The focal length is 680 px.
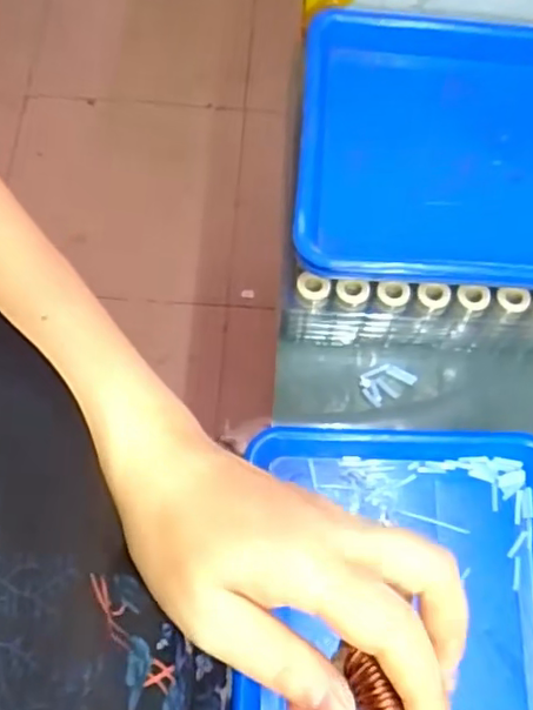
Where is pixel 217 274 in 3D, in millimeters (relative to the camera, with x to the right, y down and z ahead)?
(-100, -166, 1434)

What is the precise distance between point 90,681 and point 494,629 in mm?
391

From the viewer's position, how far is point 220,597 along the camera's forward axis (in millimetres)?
240

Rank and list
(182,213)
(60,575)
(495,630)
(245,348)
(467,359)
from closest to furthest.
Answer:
1. (60,575)
2. (495,630)
3. (467,359)
4. (245,348)
5. (182,213)

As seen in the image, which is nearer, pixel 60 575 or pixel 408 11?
pixel 60 575

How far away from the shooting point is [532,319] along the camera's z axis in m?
0.55

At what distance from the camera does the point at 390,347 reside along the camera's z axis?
1.934ft

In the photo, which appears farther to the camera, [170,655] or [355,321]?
[355,321]

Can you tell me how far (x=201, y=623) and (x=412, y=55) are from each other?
525 millimetres

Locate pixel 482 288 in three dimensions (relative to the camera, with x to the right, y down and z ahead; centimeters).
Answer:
(17.6, -5.3, 54.6)

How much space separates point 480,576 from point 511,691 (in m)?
0.08

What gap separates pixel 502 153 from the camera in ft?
1.89

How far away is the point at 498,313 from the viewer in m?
0.55

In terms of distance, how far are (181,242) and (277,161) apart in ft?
0.89

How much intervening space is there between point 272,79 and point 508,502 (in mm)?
1193

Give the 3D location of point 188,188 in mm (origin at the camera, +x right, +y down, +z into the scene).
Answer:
(-171, -371, 1554)

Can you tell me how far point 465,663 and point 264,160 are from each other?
121.7 cm

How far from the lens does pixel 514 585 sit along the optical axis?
513 millimetres

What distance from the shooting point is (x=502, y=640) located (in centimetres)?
50.2

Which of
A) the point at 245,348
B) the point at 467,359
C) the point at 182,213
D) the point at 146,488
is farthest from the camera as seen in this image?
the point at 182,213

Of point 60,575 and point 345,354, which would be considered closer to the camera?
point 60,575

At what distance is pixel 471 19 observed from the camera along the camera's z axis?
58.4cm

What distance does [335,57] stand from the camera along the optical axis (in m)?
0.60
